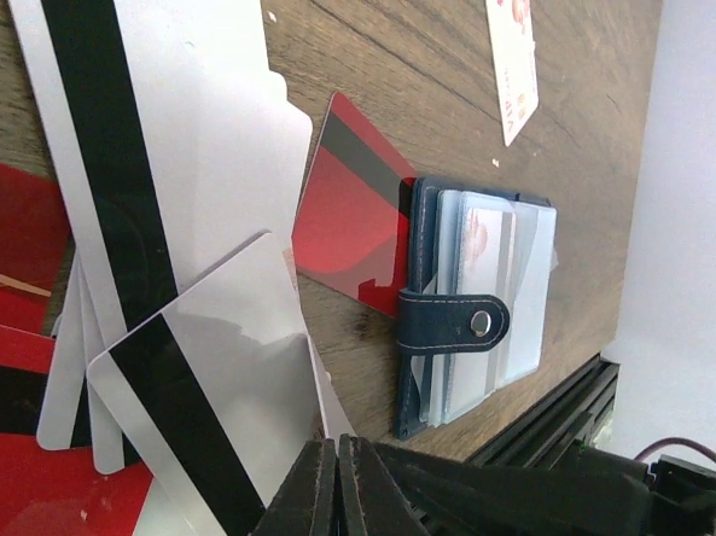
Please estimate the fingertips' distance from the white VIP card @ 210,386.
35 mm in a straight line.

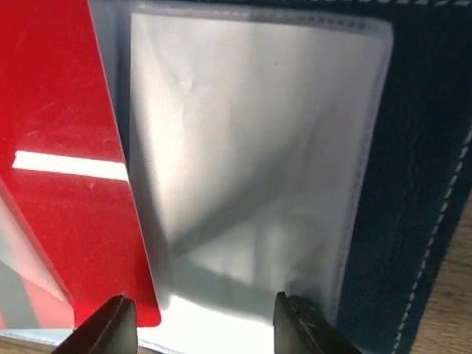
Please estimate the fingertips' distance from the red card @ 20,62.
72 mm in a straight line.

